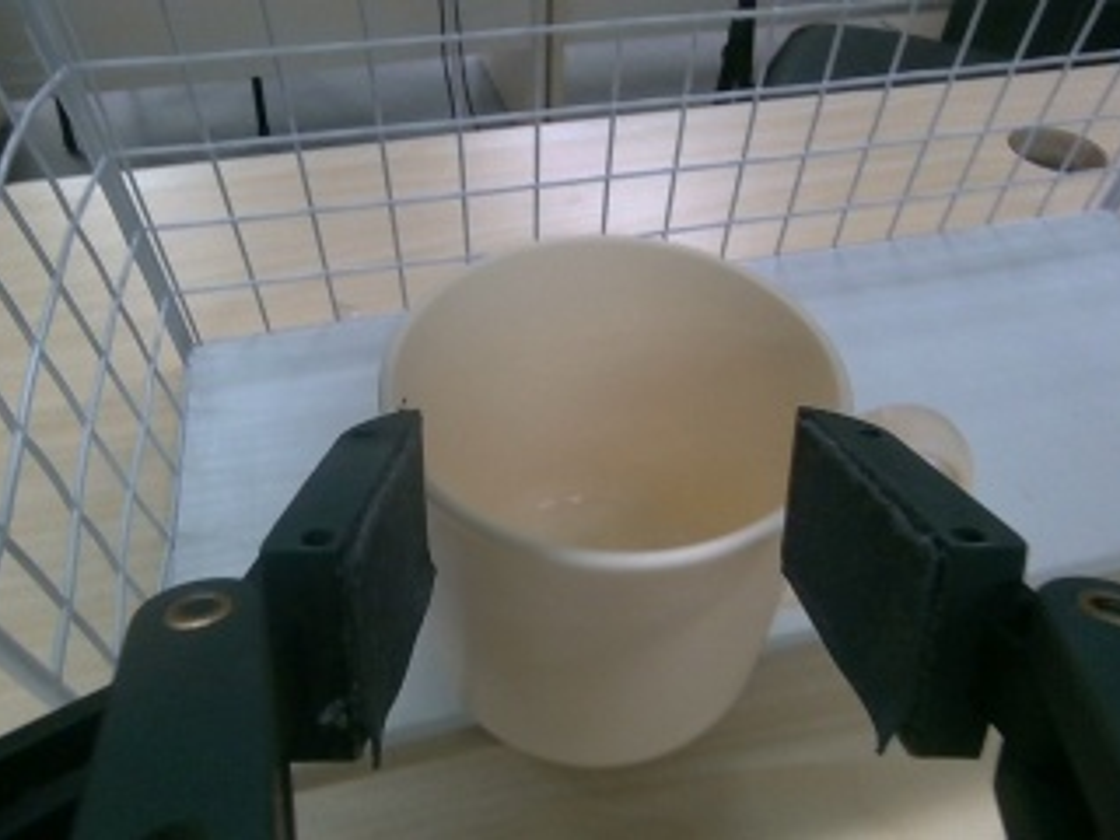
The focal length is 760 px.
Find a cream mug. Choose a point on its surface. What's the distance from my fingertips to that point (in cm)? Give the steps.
Where the fingertips would meet: at (604, 463), depth ≈ 11.2 cm
Cream mug: at (603, 365), depth ≈ 19.4 cm
Ahead = object depth - fingertip depth = 19.4 - 11.2 = 8.2 cm
Right of the fingertips ≈ 0.8 cm
Down from the fingertips ≈ -2.0 cm
Total distance = sqrt(ahead^2 + right^2 + down^2) = sqrt(8.2^2 + 0.8^2 + (-2.0)^2) = 8.5 cm
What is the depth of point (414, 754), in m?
0.193
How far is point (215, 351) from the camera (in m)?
0.274
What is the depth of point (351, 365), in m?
0.268
